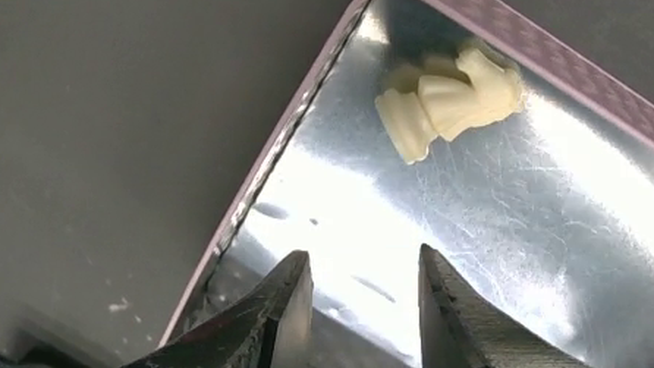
Right now, the tray at pixel (600, 104) is 0.069m from the gripper tips.
